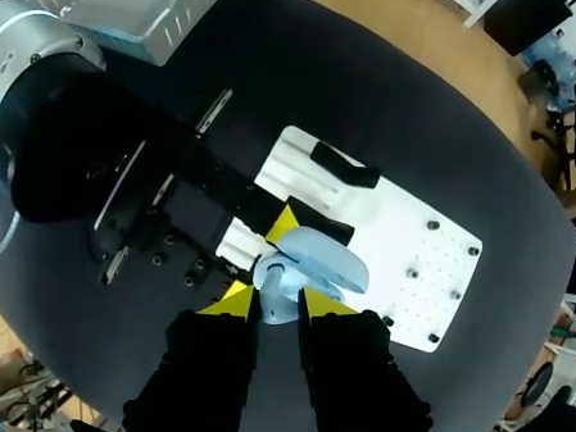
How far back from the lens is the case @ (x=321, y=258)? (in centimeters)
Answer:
12.0 centimeters
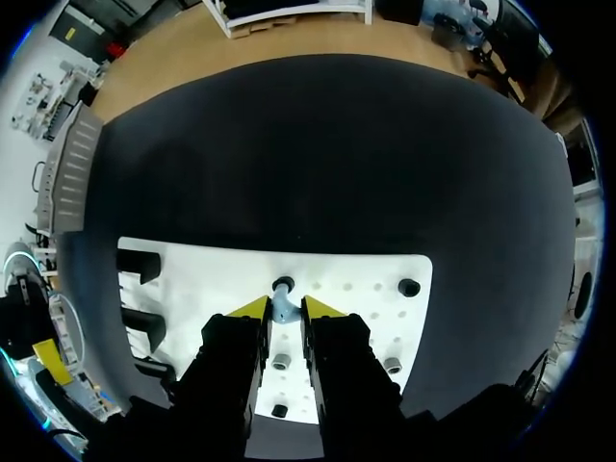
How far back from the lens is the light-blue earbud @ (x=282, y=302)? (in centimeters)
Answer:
9.6 centimeters
